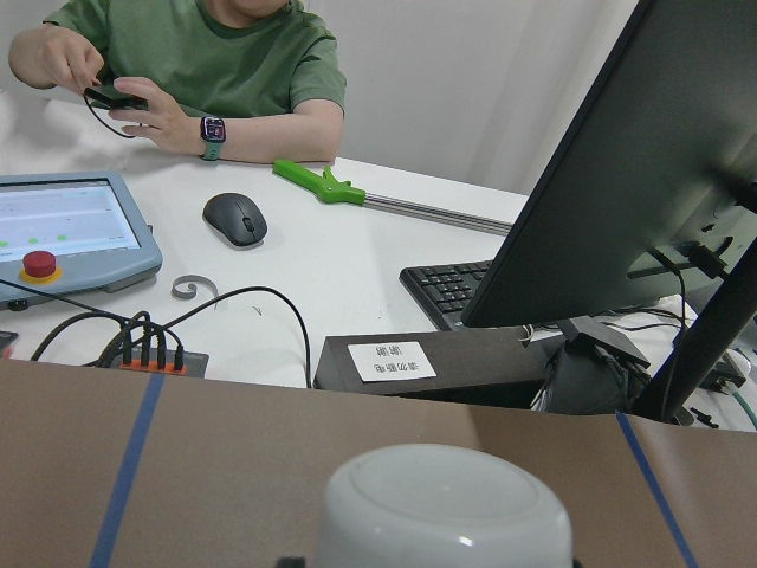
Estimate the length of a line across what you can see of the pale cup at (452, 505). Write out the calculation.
Actual size ≈ 8.4 cm
Opposite edges: (324, 505), (563, 505)
Size in pixels = 563 - 324 = 239 px
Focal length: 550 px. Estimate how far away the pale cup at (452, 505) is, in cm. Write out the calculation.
Distance = focal length × actual size / size in pixels = 550 × 8.4 / 239 = 19.3 cm
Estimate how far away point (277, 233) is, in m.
0.79
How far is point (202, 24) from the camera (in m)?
0.97
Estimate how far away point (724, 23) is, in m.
0.36
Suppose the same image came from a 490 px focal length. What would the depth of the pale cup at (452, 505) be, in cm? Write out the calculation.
Distance = focal length × actual size / size in pixels = 490 × 8.4 / 239 = 17.2 cm
